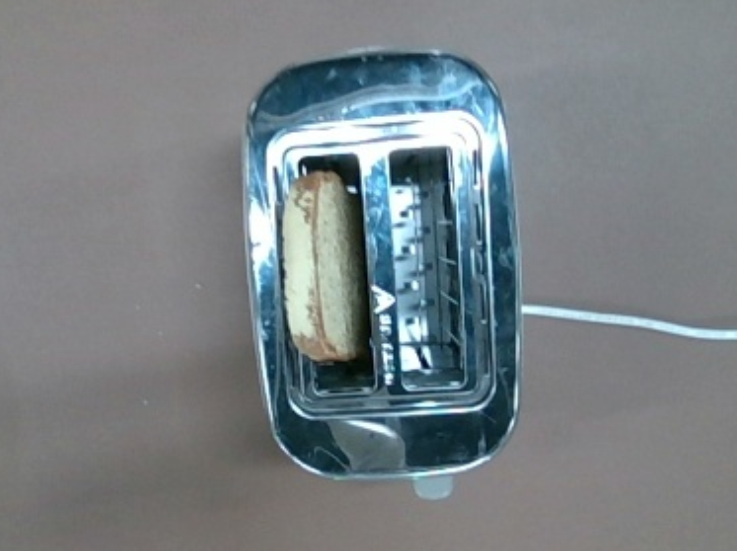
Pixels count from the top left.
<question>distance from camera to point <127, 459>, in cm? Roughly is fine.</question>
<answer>From the viewpoint of this photo, point <127, 459> is 63 centimeters away.</answer>
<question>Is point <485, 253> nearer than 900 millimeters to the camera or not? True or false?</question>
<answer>True</answer>
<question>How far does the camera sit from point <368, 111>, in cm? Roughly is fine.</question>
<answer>The estimated depth of point <368, 111> from the camera is 43 centimeters.</answer>
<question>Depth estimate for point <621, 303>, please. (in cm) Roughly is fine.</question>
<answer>Measured from the camera, point <621, 303> is 63 centimeters away.</answer>
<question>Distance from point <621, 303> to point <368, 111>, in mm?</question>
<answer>The segment joining point <368, 111> and point <621, 303> has a length of 300 millimeters.</answer>
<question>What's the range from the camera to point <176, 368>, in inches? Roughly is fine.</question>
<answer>The range from the camera to point <176, 368> is 25 inches.</answer>
